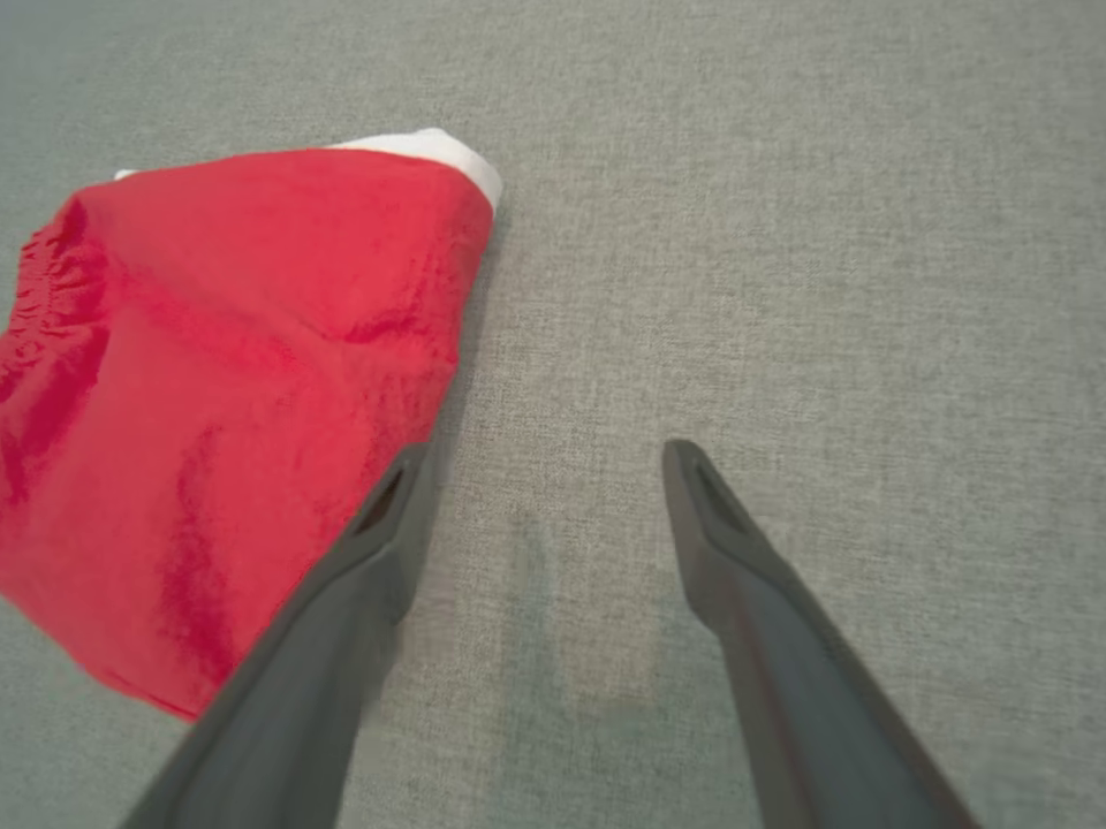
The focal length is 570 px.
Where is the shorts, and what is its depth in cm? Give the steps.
Location: (216, 379)
Opposite edges: (12, 602), (396, 135)
Apparent size = √((396 − 12)² + (602 − 135)²) = 605 px
Real size ≈ 17.3 cm
Depth = focal length × real size ÷ apparent size = 570 × 17.3 ÷ 605 = 16.3 cm
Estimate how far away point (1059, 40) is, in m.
0.171
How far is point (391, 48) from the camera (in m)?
0.236
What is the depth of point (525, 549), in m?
0.166
